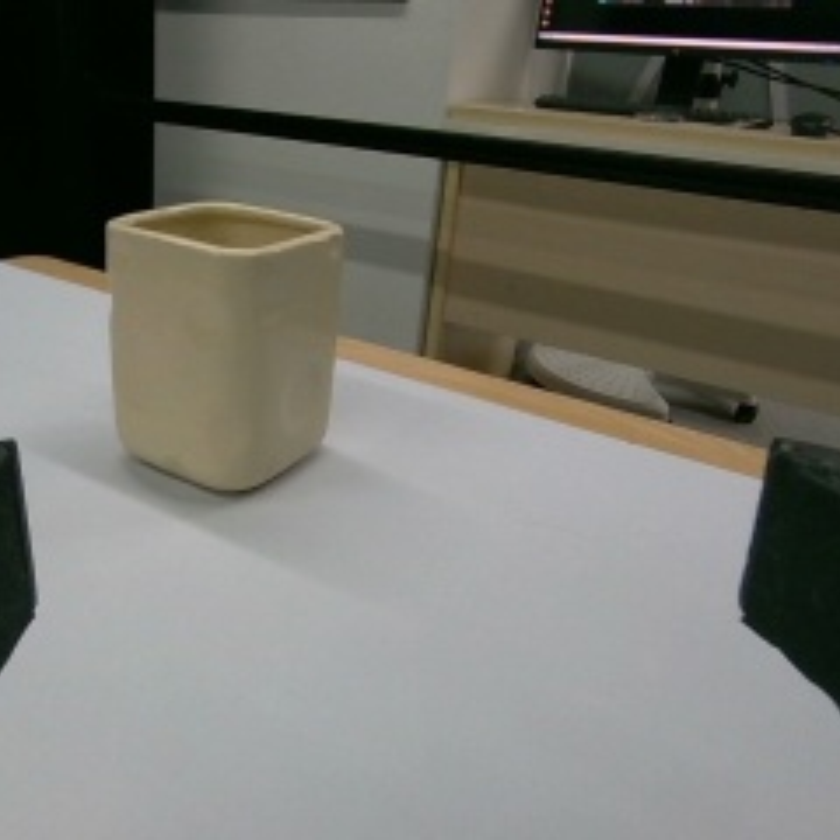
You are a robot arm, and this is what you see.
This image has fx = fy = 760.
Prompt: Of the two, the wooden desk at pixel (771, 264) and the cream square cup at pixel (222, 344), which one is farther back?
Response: wooden desk

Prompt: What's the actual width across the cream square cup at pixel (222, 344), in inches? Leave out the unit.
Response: 3.8

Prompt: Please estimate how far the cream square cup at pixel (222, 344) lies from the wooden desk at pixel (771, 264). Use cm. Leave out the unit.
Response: 125.3

